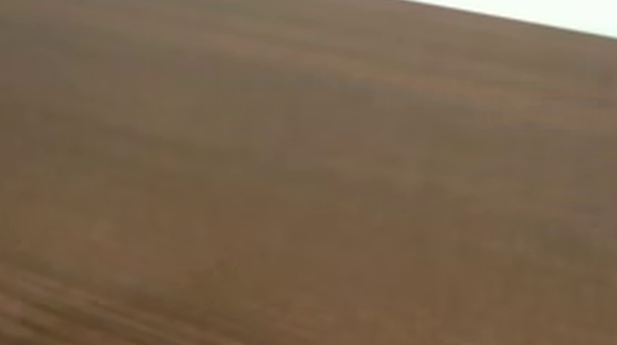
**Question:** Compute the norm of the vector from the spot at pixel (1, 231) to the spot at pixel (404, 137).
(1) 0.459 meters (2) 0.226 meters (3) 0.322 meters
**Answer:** (2) 0.226 meters

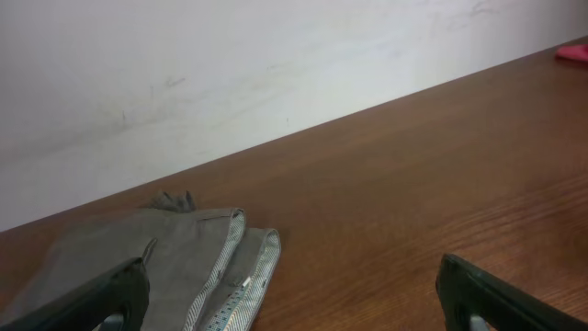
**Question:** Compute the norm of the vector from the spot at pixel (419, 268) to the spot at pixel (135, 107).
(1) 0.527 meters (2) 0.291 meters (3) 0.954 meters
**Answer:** (1) 0.527 meters

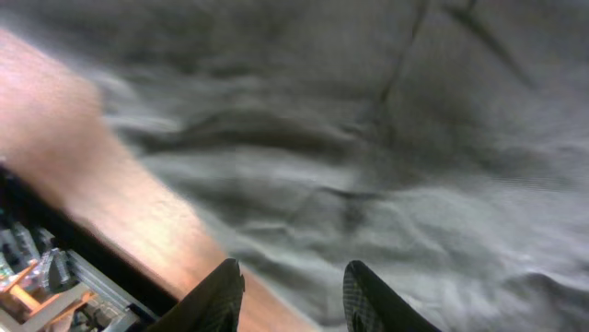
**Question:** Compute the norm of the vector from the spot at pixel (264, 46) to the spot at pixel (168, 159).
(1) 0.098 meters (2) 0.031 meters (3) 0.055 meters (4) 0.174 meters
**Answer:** (1) 0.098 meters

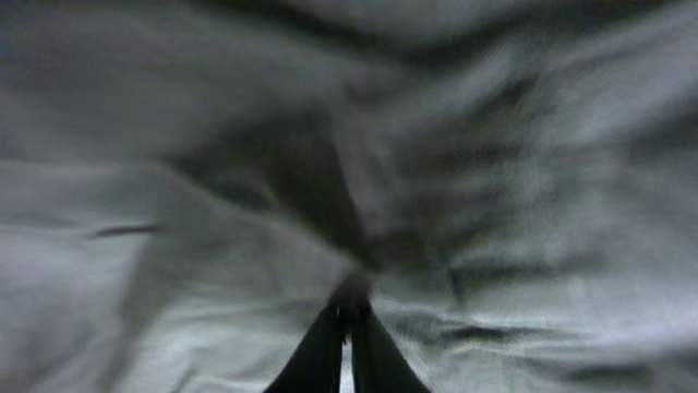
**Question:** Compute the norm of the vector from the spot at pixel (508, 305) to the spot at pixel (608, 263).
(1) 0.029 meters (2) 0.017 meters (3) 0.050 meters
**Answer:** (1) 0.029 meters

